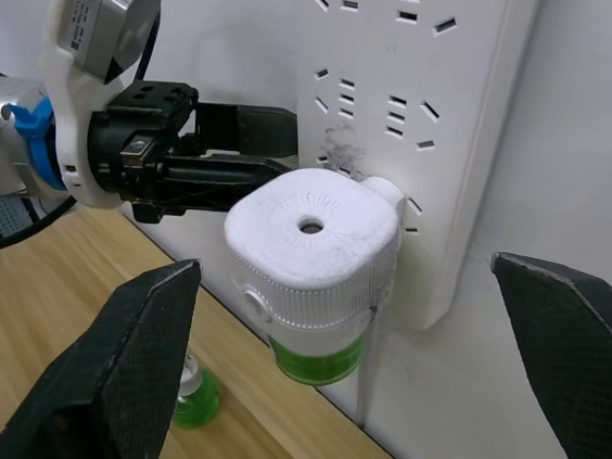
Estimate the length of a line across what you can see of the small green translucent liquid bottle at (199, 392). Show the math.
Actual size ≈ 4.5 cm
Edge pixels: (192, 427), (204, 369)
Apparent size = √((204 - 192)² + (427 - 369)²) = 59 px
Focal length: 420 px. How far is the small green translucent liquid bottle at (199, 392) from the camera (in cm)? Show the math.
Depth = focal length × actual size / apparent size = 420 × 4.5 / 59 = 32.0 cm
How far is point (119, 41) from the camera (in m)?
0.164
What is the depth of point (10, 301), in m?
0.458
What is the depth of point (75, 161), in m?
0.191
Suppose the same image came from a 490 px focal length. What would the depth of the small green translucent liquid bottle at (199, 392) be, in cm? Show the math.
Depth = focal length × actual size / apparent size = 490 × 4.5 / 59 = 37.4 cm
